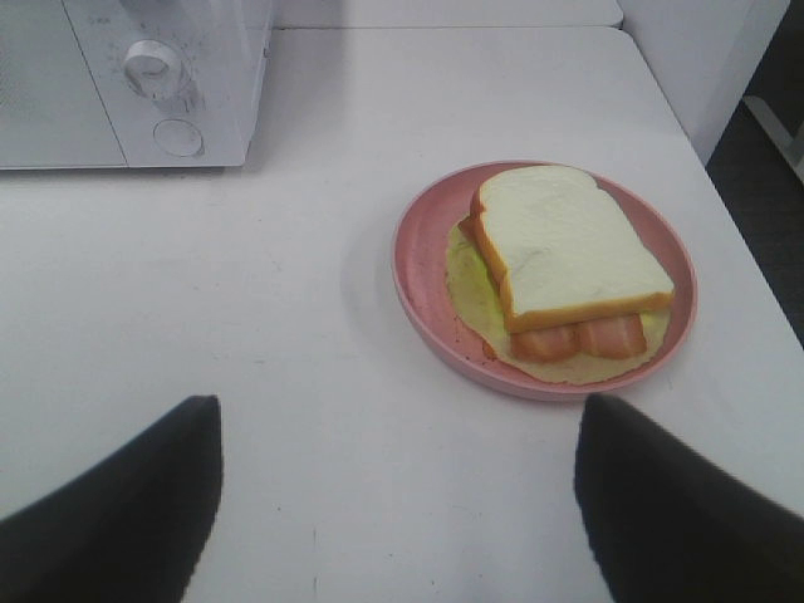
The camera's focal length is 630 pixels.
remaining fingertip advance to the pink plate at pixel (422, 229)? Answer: 35.2 cm
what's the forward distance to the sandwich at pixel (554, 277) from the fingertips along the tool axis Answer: 26.9 cm
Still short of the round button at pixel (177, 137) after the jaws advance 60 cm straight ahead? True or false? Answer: false
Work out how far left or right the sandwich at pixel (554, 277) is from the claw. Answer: right by 10.2 cm
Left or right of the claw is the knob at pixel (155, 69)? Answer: left
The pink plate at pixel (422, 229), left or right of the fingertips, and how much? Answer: right by 2.3 cm
